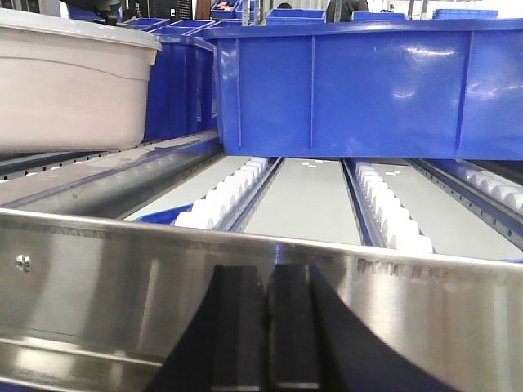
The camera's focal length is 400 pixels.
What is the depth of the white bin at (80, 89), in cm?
45.6
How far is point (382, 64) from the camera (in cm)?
50.6
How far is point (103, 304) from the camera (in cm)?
17.9
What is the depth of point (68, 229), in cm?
18.2
